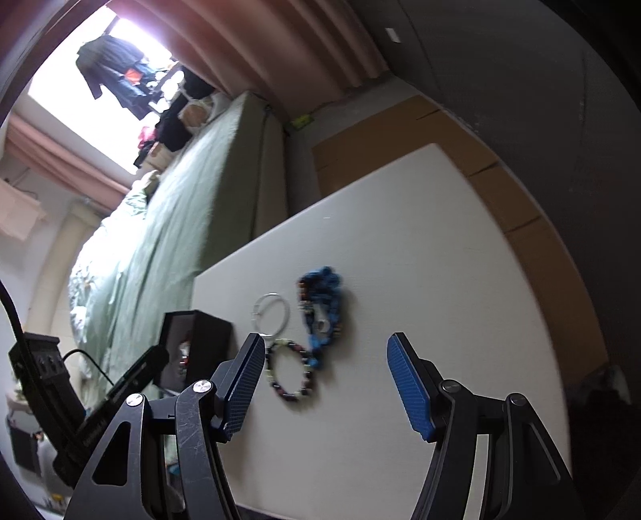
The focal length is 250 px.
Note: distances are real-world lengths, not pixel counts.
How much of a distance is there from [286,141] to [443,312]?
1550mm

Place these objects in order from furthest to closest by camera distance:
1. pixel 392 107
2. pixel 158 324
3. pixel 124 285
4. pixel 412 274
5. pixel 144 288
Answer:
pixel 392 107 → pixel 124 285 → pixel 144 288 → pixel 158 324 → pixel 412 274

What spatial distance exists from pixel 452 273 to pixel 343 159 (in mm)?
1005

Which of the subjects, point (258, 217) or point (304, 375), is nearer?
point (304, 375)

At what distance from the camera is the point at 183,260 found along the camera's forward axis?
0.485m

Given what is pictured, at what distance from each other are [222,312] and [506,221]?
724 mm

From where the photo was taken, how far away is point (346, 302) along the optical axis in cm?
22.8

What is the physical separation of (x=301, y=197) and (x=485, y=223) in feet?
3.219

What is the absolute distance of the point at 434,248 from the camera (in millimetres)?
196

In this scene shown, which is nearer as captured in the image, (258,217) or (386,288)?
(386,288)

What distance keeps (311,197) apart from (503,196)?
0.762m

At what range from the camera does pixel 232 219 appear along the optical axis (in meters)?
0.602

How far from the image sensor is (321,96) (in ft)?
4.107

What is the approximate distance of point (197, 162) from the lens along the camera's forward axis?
0.856 meters

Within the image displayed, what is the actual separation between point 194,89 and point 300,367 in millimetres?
1762

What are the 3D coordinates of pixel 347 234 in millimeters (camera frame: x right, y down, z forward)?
(25, -43, 257)

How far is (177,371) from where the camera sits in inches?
11.49

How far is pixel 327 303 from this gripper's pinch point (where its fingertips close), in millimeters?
98

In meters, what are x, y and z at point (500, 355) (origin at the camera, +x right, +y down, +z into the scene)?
(0.125, 0.056, 0.134)

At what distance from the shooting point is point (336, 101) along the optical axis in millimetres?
1329

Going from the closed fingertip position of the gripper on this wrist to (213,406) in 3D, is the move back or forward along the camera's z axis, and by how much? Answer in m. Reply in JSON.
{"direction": "back", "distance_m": 0.060}

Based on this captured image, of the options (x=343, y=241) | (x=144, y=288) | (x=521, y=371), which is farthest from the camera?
(x=144, y=288)

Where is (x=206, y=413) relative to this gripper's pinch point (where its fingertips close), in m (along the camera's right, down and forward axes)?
(-0.039, 0.009, -0.064)

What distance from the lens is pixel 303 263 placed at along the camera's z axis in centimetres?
27.6

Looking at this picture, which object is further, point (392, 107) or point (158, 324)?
point (392, 107)

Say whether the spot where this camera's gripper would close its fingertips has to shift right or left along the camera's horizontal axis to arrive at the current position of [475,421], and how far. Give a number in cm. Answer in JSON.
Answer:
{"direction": "right", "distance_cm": 4.4}

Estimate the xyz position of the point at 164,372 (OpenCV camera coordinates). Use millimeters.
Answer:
(-232, 142, 285)
